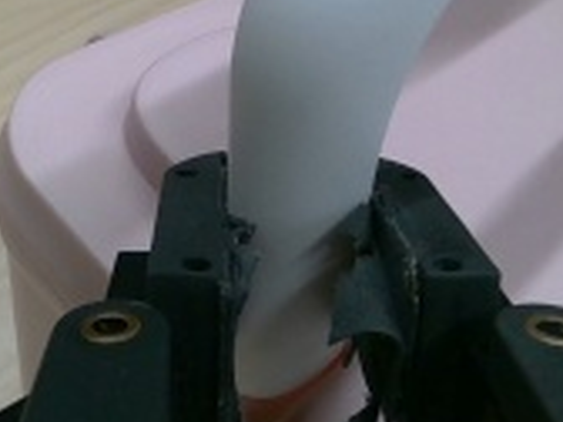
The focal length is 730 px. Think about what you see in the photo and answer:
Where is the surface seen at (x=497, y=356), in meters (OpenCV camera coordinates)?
(0.020, 0.014, 0.072)

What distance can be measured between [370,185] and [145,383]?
0.044 meters

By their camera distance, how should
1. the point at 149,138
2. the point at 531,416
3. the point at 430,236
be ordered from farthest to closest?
the point at 149,138, the point at 430,236, the point at 531,416

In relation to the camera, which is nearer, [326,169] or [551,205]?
[326,169]

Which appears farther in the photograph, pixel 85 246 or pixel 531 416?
pixel 85 246

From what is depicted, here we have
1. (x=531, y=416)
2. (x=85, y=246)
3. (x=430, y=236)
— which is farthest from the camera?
(x=85, y=246)

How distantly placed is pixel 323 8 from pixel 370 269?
0.103 ft

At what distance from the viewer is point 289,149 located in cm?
8.7

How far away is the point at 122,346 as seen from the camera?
6.8 centimetres

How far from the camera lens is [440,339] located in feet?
0.257

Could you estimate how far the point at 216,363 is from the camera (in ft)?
0.255

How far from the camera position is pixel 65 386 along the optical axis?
0.063 metres

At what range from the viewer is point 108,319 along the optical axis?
0.235ft

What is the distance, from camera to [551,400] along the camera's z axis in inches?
2.48

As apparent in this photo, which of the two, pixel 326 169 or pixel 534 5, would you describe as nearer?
pixel 326 169

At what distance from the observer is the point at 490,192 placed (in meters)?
0.149

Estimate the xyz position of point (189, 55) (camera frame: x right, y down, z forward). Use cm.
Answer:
(-2.0, -3.4, 15.8)

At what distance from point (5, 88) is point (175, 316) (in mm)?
287

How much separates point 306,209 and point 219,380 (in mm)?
25

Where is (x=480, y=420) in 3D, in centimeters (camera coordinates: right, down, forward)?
(2.0, 2.2, 7.8)

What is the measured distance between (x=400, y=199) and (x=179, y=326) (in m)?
0.034

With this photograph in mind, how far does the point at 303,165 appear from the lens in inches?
3.47

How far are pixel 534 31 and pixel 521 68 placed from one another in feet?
0.049
